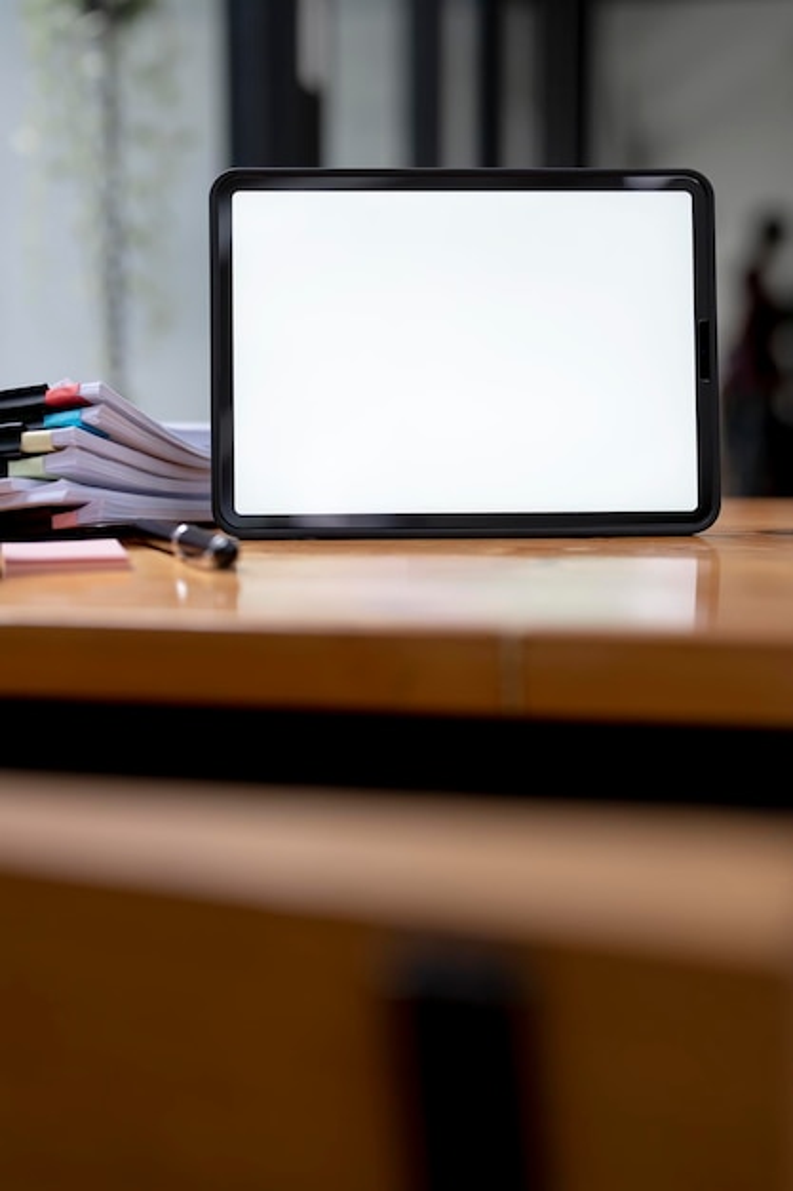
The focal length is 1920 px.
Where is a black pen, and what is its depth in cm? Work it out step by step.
Pixel: (189, 543)
Edges: (132, 526), (236, 556)
Apparent span = sqrt((236 - 132)^2 + (556 - 526)^2) = 108 px
Physical span ≈ 4.8 cm
Depth = focal length * physical span / apparent span = 1920 * 4.8 / 108 = 85.3 cm
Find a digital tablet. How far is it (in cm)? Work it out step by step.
Pixel: (464, 354)
Edges: (213, 351), (715, 354)
Apparent span = sqrt((715 - 213)^2 + (354 - 351)^2) = 502 px
Physical span ≈ 25.8 cm
Depth = focal length * physical span / apparent span = 1920 * 25.8 / 502 = 98.7 cm
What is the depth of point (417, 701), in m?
0.673
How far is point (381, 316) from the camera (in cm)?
98.3
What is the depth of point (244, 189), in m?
0.988
